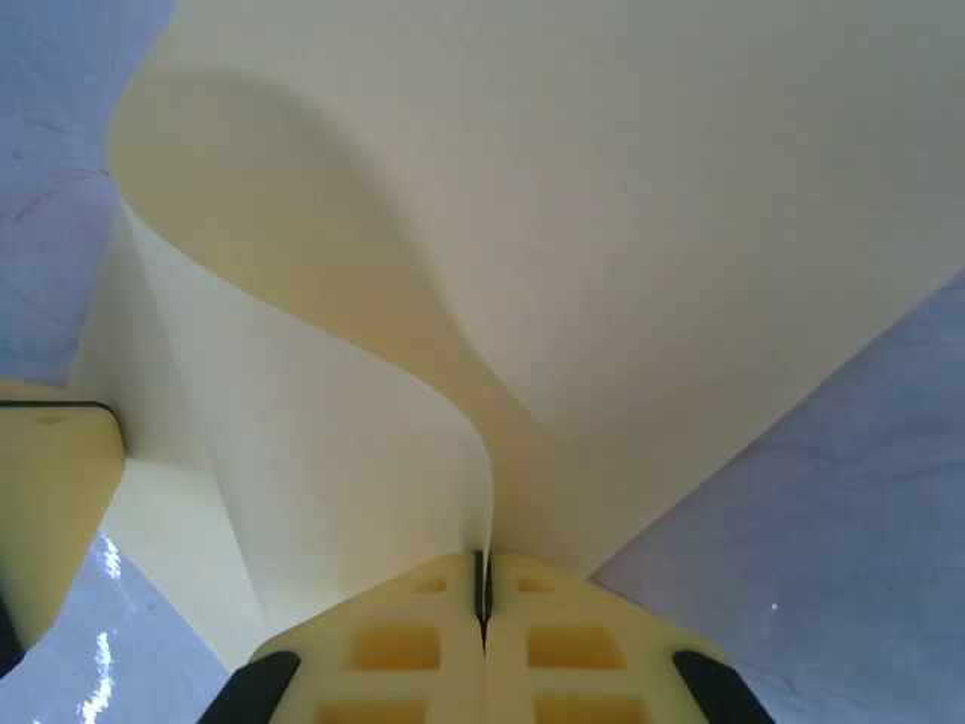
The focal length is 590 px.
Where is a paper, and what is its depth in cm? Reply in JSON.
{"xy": [614, 222], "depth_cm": 7.2}
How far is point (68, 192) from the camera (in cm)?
10.7
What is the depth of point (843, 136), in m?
0.061
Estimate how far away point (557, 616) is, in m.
0.071
